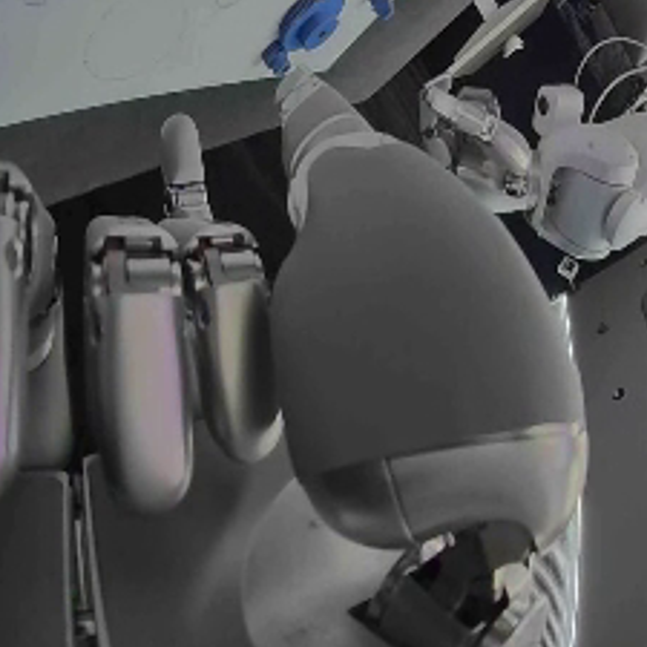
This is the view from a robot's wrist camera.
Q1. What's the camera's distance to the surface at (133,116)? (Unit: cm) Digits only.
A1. 24.2

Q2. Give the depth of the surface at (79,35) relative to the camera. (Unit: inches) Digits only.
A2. 5.3

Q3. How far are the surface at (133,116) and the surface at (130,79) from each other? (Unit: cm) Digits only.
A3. 5.6

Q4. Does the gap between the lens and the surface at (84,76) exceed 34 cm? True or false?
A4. False

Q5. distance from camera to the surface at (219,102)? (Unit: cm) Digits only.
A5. 32.0

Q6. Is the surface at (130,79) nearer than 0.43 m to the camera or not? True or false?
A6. True

